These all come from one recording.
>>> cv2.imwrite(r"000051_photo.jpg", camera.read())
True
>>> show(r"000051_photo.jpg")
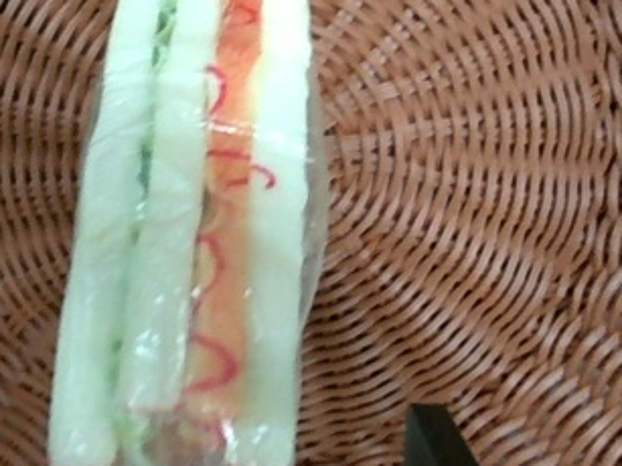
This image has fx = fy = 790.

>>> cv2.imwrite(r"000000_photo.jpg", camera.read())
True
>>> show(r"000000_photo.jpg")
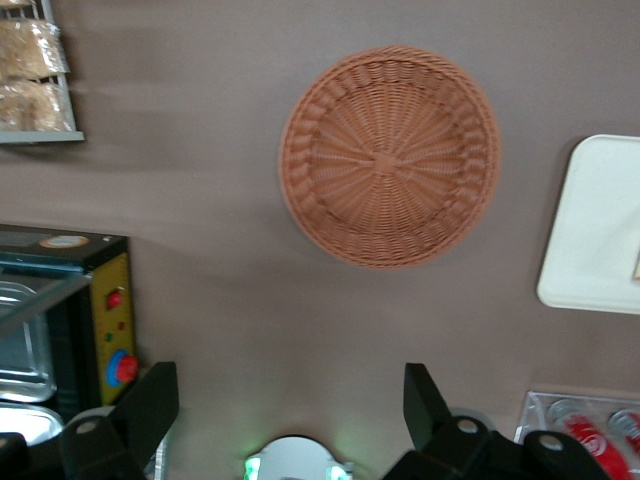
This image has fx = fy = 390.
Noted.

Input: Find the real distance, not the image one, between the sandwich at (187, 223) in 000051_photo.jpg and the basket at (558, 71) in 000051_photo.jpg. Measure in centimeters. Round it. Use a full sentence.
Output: The segment joining the sandwich at (187, 223) in 000051_photo.jpg and the basket at (558, 71) in 000051_photo.jpg has a length of 15 cm.
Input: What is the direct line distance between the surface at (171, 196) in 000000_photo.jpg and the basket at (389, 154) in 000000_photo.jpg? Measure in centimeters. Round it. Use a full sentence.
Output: The 3D distance between the surface at (171, 196) in 000000_photo.jpg and the basket at (389, 154) in 000000_photo.jpg comes to 34 cm.
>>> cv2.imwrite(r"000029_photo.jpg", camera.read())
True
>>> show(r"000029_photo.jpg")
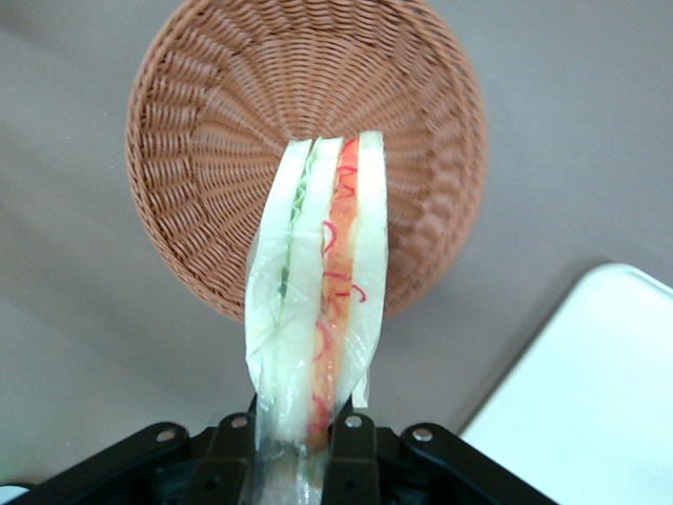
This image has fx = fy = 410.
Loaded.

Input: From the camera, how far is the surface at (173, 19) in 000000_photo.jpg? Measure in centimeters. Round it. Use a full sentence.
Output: The surface at (173, 19) in 000000_photo.jpg is at a depth of 53 cm.
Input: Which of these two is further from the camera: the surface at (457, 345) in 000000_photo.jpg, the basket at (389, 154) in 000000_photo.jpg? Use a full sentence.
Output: When the surface at (457, 345) in 000000_photo.jpg and the basket at (389, 154) in 000000_photo.jpg are compared by camera distance, the farther is the surface at (457, 345) in 000000_photo.jpg.
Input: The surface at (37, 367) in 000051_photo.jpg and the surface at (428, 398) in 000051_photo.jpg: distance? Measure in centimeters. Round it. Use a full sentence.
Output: A straight line from the surface at (37, 367) in 000051_photo.jpg to the surface at (428, 398) in 000051_photo.jpg would be 13 cm long.
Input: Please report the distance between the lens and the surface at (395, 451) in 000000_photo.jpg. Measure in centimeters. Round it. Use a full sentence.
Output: The surface at (395, 451) in 000000_photo.jpg appears at a camera distance of 73 cm.
